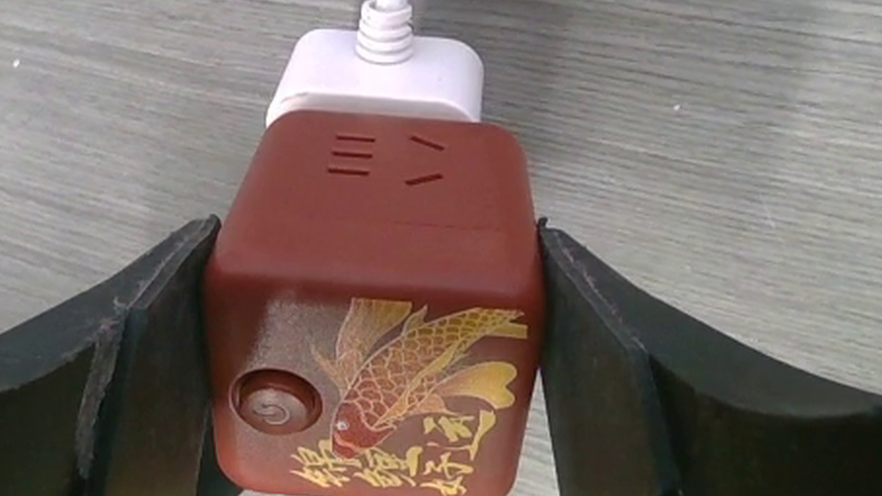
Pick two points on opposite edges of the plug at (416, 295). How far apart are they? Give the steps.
Actual size ≈ 5.3 cm
Edge pixels: (207, 278), (542, 306)
Size in the image = √((542 - 207)² + (306 - 278)²) = 336 px
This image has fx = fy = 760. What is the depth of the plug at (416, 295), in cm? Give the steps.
Depth = focal length × actual size / size in the image = 760 × 5.3 / 336 = 12.0 cm
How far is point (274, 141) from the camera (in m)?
0.15
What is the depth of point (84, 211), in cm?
30.3
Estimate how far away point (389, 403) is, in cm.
12.7
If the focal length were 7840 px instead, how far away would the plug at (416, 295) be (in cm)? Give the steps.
Depth = focal length × actual size / size in the image = 7840 × 5.3 / 336 = 123.7 cm
